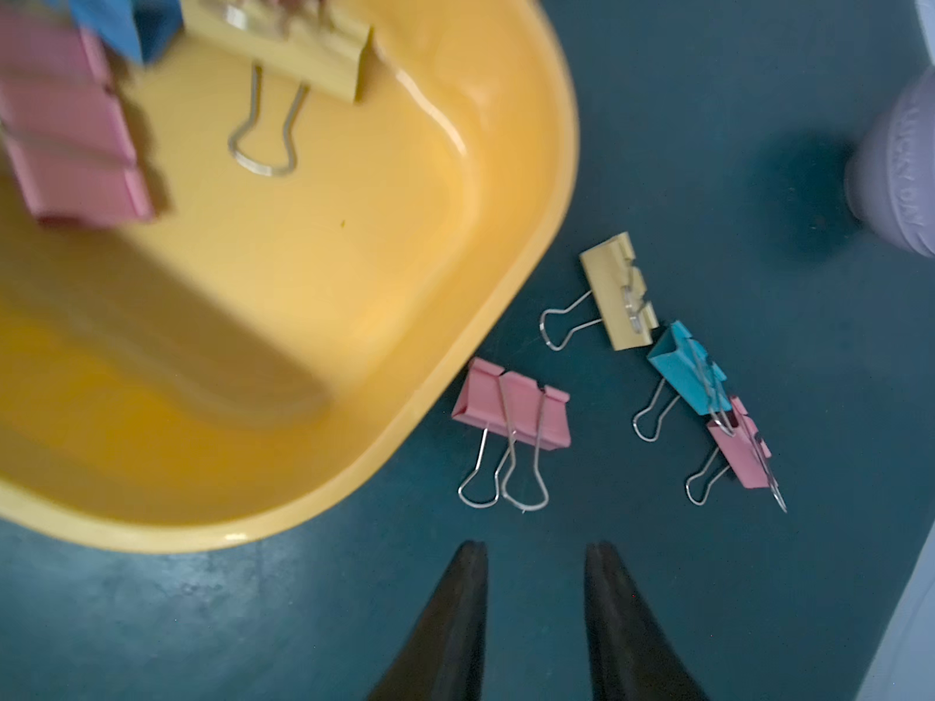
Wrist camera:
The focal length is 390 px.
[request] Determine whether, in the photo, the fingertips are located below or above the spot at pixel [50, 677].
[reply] Above
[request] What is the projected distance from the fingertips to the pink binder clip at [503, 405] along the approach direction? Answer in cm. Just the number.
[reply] 8.7
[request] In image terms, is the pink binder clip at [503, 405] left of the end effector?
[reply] Yep
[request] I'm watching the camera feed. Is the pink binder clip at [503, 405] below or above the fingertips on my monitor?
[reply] Above
